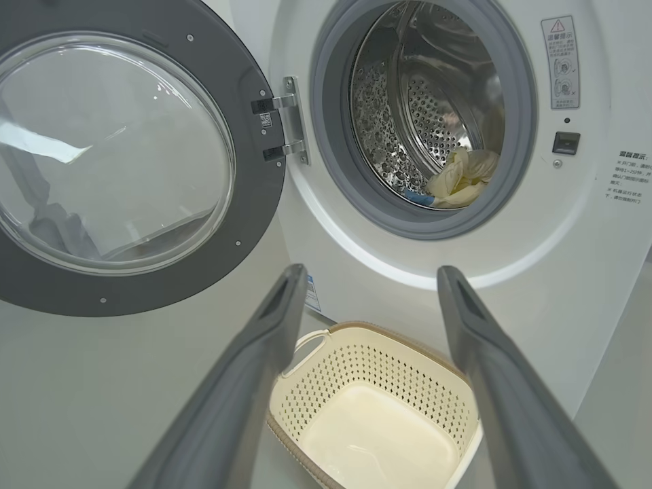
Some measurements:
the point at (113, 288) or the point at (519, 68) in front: point at (519, 68)
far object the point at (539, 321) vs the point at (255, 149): point at (255, 149)
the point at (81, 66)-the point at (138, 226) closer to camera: point at (81, 66)
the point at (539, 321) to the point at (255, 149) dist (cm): 43.6
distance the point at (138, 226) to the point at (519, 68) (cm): 45.1
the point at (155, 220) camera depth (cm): 44.0
